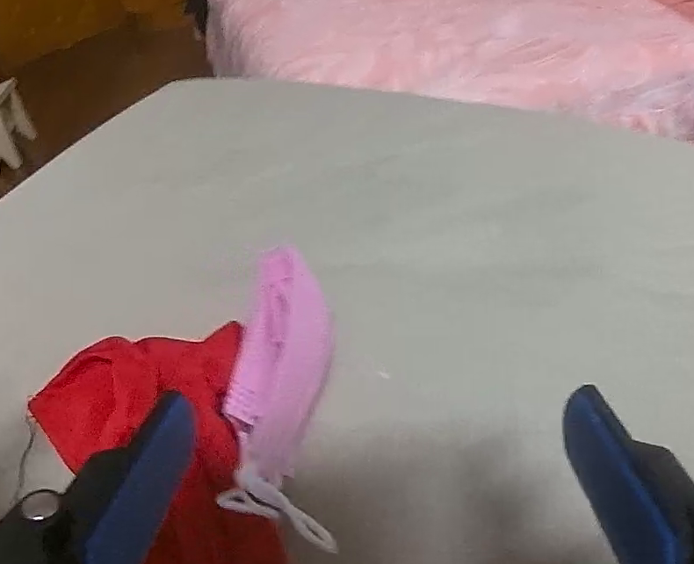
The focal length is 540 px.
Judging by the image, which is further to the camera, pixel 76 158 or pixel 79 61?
pixel 79 61

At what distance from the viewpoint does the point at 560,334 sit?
201 mm

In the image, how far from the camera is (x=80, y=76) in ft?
7.90

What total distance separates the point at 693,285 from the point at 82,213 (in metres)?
0.36

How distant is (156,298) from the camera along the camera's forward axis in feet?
0.84

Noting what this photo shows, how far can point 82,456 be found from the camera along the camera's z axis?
0.18 meters

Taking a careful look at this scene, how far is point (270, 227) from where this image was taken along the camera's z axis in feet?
0.93

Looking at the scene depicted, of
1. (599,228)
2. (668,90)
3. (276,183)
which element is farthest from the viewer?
(668,90)

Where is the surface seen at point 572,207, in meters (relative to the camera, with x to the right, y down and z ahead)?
(0.114, -0.037, 0.255)

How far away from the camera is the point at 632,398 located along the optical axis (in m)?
0.17

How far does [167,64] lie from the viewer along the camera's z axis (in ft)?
7.26

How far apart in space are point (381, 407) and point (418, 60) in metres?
0.45

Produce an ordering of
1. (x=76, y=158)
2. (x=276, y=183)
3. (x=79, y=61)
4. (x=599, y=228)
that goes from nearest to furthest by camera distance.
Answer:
(x=599, y=228)
(x=276, y=183)
(x=76, y=158)
(x=79, y=61)

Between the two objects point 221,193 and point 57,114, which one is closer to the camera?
point 221,193

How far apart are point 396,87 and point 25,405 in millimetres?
432

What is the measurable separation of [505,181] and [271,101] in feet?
0.69

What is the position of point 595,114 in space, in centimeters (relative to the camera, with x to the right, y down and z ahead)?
(26.0, -17.4, 50.5)

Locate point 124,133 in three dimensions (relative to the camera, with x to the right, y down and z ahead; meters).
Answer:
(-0.190, -0.123, 0.417)

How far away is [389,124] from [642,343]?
220 mm

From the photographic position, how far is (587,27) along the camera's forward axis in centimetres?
57.7

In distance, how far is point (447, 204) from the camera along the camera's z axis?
27.3 cm

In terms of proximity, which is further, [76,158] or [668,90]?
[668,90]

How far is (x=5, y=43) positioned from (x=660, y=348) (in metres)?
3.89
